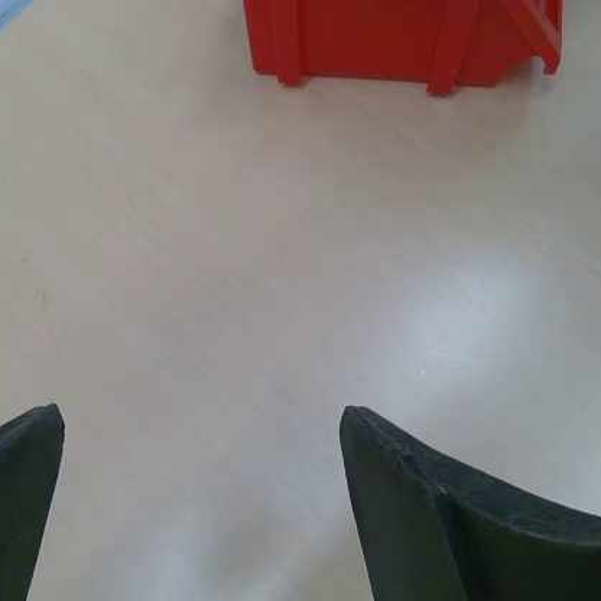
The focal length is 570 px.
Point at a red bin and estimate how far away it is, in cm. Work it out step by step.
Position in the image: (444, 44)
Opposite edges: (250, 47), (559, 47)
Span in pixels = 559 - 250 = 309 px
Real span ~ 16.6 cm
Depth = focal length * real span / span in pixels = 570 * 16.6 / 309 = 30.6 cm
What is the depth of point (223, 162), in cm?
34.5
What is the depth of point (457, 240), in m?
0.305
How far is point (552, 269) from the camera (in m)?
0.292
